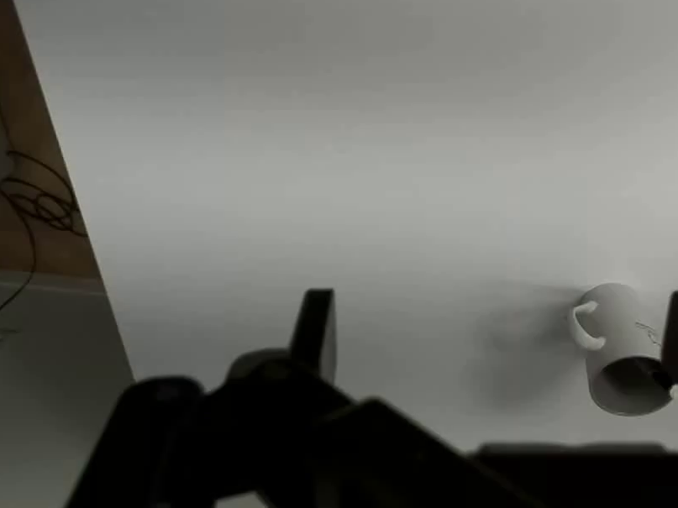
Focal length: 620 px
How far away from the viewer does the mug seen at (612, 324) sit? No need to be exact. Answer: Approximately 62 cm.
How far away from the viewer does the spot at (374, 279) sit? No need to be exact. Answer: Approximately 74 cm.
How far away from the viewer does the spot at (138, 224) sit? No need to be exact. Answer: Approximately 76 cm.
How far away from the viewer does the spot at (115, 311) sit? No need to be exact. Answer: Approximately 85 cm.
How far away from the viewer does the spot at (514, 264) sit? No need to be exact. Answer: Approximately 69 cm.
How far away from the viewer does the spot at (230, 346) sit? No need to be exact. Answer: Approximately 85 cm.
